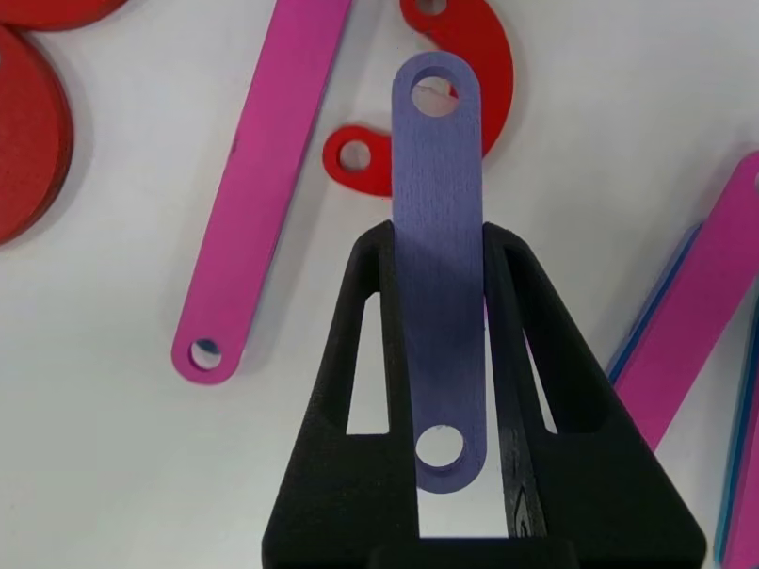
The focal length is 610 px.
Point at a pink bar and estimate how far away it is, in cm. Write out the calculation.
Location: (312, 7)
Opposite edges: (230, 151), (299, 172)
Size in the image = √((299 - 230)² + (172 - 151)²) = 72 px
Actual size ≈ 2.0 cm
Distance = focal length × actual size / size in the image = 610 × 2.0 / 72 = 16.9 cm
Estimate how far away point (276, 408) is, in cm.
18.9
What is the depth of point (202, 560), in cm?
19.1
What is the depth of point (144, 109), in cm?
18.0
